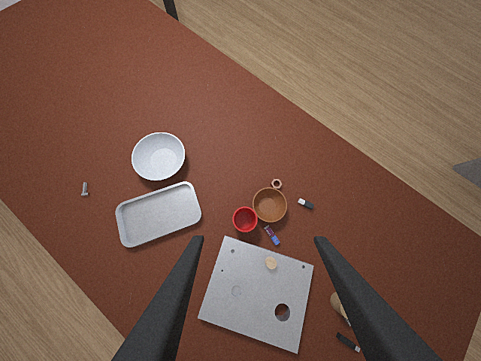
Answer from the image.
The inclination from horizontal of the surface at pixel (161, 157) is 0°.
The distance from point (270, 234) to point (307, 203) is 12.5 cm.
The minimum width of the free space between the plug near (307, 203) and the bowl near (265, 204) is 4.4 cm.
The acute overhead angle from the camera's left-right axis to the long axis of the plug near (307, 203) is 27°.
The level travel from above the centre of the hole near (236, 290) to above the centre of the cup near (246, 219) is 15.2 cm.
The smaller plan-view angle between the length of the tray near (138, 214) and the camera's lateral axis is 21°.
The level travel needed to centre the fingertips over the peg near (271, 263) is 9.9 cm.
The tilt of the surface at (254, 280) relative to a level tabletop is 0°.
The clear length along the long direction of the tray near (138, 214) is 17.9 cm.
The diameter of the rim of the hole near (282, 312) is 3.4 cm.
